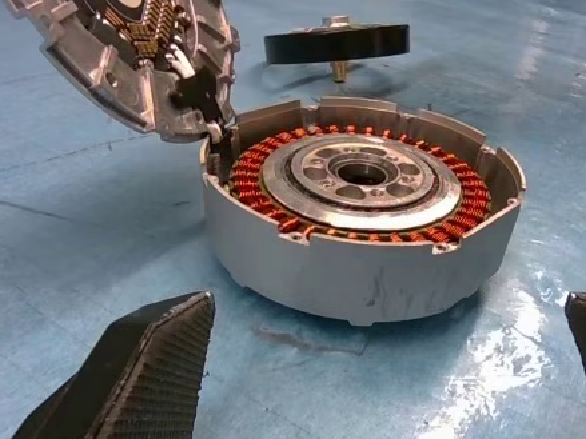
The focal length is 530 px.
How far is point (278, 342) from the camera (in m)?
0.136
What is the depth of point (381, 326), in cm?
14.6
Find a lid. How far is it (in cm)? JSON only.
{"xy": [107, 19], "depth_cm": 13.3}
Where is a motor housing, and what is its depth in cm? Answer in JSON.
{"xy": [361, 224], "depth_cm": 13.6}
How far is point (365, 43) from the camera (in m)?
0.272
